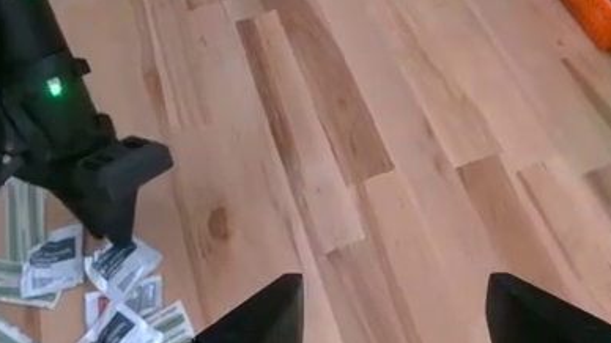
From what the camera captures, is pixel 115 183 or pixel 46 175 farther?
pixel 46 175

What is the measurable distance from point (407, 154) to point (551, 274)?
14.9 centimetres

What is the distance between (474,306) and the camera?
351 mm

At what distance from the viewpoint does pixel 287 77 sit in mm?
494

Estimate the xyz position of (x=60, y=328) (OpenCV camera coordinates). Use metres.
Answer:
(-0.189, 0.122, 0.406)

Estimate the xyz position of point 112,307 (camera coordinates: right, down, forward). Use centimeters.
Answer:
(-14.8, 10.6, 40.3)

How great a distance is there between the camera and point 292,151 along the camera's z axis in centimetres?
44.9

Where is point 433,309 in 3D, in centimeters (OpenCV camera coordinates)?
(9.3, 9.9, 35.6)

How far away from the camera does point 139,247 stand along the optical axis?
42.5 cm

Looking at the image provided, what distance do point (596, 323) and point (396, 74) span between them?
0.415 m

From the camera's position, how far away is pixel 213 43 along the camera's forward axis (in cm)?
53.7

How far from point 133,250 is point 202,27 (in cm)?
25.1

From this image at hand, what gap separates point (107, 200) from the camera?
324mm

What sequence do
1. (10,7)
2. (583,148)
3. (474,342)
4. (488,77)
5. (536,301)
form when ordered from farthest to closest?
(488,77), (583,148), (474,342), (10,7), (536,301)

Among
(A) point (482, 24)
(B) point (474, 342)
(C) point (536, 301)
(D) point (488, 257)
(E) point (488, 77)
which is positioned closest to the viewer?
(C) point (536, 301)

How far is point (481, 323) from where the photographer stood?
34.3 centimetres

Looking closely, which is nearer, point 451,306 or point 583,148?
point 451,306

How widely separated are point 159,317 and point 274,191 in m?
0.133

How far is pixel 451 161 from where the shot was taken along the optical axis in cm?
41.4

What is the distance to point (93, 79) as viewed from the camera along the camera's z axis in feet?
1.775

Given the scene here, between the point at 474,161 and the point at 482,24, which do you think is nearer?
the point at 474,161

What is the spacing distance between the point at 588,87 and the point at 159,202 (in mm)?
382

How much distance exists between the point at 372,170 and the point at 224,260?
140 millimetres
